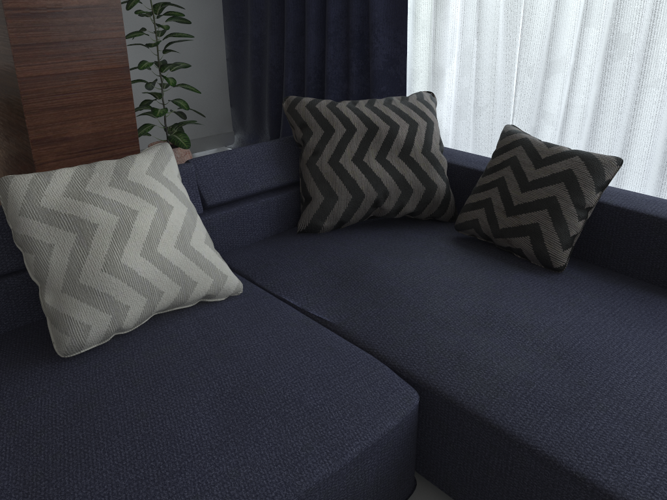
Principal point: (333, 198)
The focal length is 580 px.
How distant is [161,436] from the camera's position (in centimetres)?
110

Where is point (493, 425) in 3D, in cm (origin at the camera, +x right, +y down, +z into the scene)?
(32, 46, 115)

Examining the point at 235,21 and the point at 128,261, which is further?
the point at 235,21

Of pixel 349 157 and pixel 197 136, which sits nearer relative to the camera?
pixel 349 157

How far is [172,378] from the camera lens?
4.10 ft

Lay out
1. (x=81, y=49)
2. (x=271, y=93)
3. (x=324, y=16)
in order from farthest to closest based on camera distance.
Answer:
(x=271, y=93), (x=324, y=16), (x=81, y=49)

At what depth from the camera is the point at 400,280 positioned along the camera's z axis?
1.62 m

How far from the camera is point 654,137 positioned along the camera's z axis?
2225 mm

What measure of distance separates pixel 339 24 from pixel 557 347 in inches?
90.1

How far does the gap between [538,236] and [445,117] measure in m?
1.32

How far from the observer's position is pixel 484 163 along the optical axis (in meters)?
2.08

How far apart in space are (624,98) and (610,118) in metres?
0.09

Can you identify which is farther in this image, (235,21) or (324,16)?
(235,21)

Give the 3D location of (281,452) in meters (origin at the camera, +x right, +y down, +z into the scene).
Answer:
(-0.10, 0.48, 1.08)

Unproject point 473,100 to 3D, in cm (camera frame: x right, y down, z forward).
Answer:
(66, -46, 270)

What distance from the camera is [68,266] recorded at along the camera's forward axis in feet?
4.38

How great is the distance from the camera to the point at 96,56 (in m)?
2.42

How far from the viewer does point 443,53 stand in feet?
9.16

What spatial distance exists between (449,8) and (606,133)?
0.94m

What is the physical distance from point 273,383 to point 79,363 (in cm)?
45

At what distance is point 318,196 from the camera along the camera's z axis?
194 cm

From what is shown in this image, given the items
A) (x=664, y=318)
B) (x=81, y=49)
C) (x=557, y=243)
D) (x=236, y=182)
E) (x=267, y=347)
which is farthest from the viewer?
(x=81, y=49)

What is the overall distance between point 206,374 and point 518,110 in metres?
1.89
